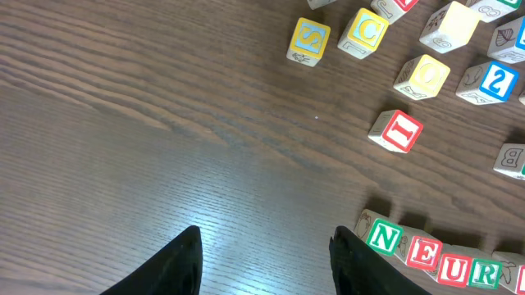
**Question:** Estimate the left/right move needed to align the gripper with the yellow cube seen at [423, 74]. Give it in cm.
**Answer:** Roughly 14.5 cm to the right for the yellow cube seen at [423, 74].

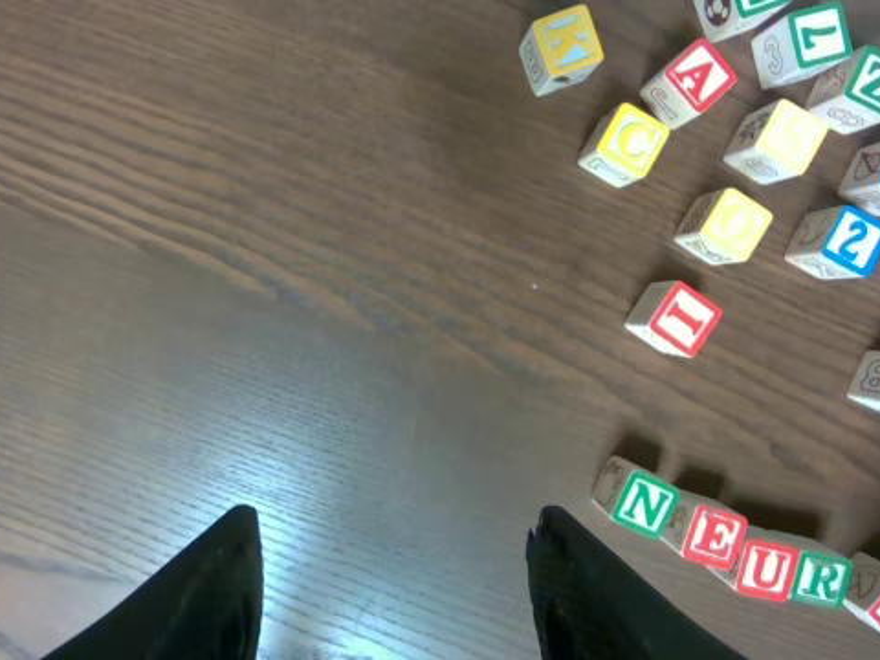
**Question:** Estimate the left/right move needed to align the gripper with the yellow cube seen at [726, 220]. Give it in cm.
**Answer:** Roughly 17.5 cm to the right for the yellow cube seen at [726, 220].

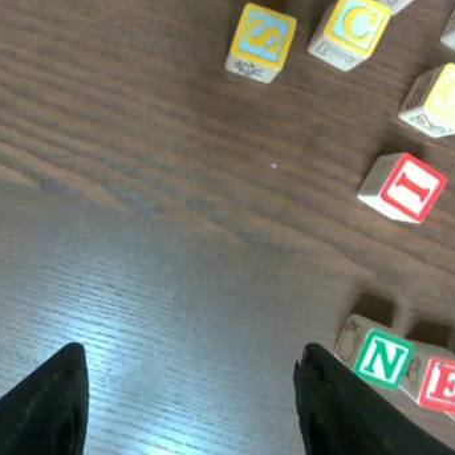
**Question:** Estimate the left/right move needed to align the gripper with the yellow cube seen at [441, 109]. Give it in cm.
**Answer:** Roughly 14.2 cm to the right for the yellow cube seen at [441, 109].

